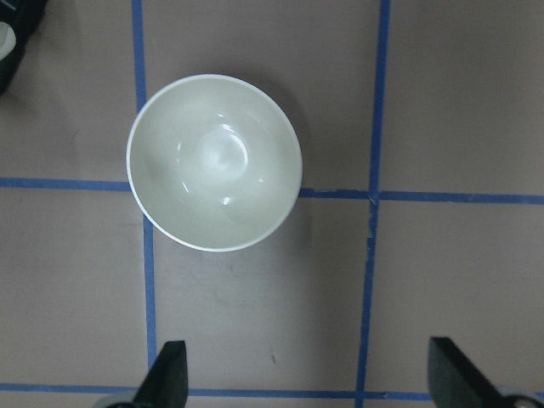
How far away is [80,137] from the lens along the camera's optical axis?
396mm

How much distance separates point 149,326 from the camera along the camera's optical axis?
439 mm

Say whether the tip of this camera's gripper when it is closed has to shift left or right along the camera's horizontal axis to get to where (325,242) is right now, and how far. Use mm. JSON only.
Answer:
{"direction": "right", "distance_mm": 42}

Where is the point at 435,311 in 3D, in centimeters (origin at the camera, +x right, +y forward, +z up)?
(18.2, 44.4, -11.9)

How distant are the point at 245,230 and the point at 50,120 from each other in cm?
22.4

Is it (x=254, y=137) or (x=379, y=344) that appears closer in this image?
(x=254, y=137)

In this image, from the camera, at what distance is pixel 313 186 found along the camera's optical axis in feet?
1.354

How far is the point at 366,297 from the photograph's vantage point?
1.439ft

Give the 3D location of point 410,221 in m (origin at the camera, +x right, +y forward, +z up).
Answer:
(0.146, 0.421, -0.017)

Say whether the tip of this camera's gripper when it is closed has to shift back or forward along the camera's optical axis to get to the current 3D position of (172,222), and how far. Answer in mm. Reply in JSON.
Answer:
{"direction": "forward", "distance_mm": 207}

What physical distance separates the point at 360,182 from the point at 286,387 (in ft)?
0.827

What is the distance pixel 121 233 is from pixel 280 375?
9.46 inches

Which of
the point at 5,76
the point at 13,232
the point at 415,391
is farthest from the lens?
the point at 415,391

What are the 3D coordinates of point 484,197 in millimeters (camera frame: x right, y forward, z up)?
(222, 418, 8)

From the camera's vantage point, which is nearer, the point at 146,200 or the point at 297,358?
the point at 146,200

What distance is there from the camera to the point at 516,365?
461 millimetres

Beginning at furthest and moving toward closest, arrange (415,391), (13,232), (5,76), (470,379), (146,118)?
(415,391) → (13,232) → (5,76) → (146,118) → (470,379)

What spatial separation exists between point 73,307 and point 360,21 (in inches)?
16.63

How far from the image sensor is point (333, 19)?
37.9 cm

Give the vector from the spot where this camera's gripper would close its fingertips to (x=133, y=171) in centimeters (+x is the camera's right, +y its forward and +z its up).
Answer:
(-13.3, 17.9, 8.7)

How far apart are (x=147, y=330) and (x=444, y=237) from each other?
0.343 metres

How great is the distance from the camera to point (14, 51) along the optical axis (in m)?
0.363

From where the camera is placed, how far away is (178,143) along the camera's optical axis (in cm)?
38.6

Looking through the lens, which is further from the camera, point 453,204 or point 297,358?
point 297,358

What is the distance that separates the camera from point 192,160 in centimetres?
39.9

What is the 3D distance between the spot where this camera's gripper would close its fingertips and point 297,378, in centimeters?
33.0

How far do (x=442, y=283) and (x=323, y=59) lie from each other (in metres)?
0.273
